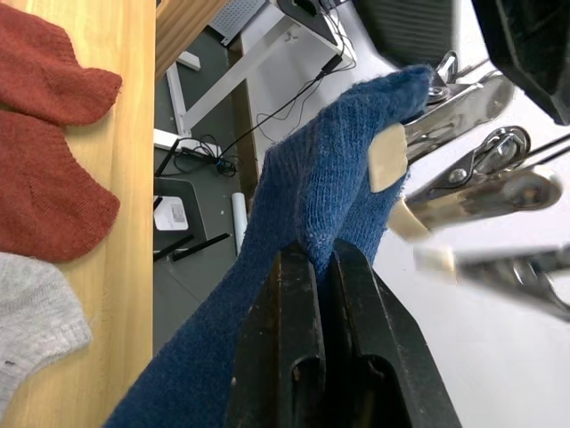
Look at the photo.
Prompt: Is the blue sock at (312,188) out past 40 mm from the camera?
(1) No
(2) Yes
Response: 2

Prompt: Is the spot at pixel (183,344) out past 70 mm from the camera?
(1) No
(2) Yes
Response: 2

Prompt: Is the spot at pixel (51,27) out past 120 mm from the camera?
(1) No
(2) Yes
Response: 2

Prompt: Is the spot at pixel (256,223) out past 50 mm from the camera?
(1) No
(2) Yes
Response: 2

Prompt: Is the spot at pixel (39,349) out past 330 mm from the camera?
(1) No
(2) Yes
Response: 1

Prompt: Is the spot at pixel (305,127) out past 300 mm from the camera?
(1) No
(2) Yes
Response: 1

